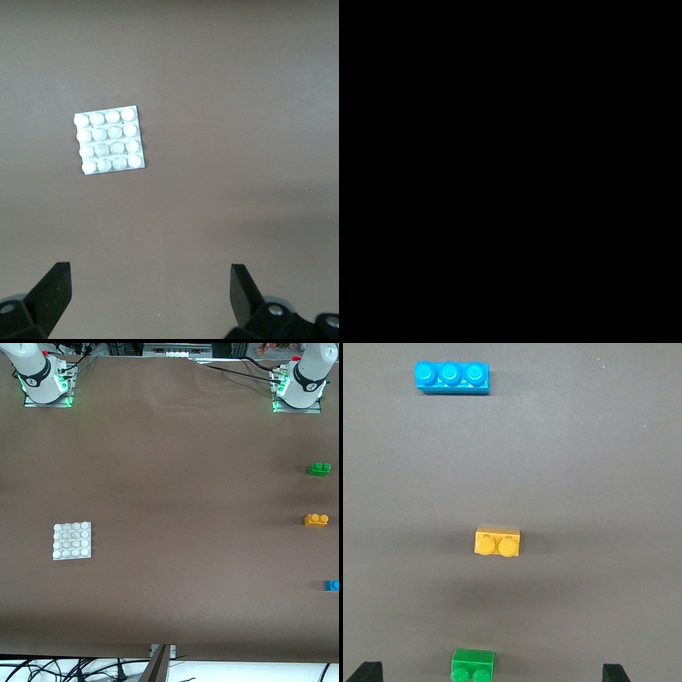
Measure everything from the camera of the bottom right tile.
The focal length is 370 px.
From this photo, how wide is the green two-stud brick near (472, 666), in inches?
=> 1.8 inches
For my depth test, please say which of the blue three-stud brick near (453, 376) and the green two-stud brick near (472, 666) is the farther object.
=> the green two-stud brick
How long is the green two-stud brick near (472, 666), as best you can tell, in inches?
=> 2.6 inches
Please estimate the real-world length of the yellow block near (498, 543), taking its longest visible dimension. I need it in inches.
=> 2.5 inches
Checking: how far is the yellow block near (498, 543) from my camera right now, in inches?
=> 20.6 inches
